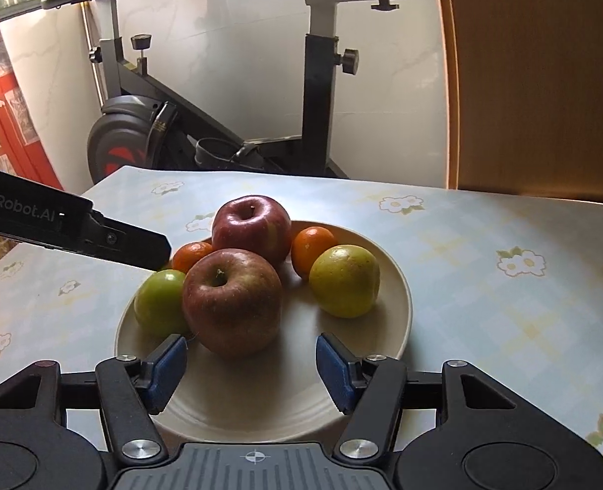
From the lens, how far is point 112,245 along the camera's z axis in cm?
14.3

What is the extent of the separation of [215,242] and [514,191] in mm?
342

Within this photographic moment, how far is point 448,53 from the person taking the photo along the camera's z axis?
32.6 cm

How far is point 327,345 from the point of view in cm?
12.4

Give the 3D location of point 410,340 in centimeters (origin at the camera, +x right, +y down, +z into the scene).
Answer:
(7.1, 6.0, 22.5)

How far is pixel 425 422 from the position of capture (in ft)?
0.567

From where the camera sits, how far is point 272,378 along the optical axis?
214 mm

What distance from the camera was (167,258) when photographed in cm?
17.5

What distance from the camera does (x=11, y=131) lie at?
2.068 feet

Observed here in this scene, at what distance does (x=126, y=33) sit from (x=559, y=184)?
4.316 ft

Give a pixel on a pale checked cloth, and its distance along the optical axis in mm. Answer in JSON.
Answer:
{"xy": [516, 329], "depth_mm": 214}

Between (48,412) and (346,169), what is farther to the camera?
(346,169)

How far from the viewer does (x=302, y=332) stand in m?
0.240

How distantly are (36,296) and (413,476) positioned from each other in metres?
0.401

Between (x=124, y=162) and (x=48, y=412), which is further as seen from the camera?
(x=124, y=162)

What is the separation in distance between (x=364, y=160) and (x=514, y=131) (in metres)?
0.749

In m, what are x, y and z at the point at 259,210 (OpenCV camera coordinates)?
(-0.030, -0.025, 0.264)

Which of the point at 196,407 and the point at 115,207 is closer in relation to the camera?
the point at 196,407
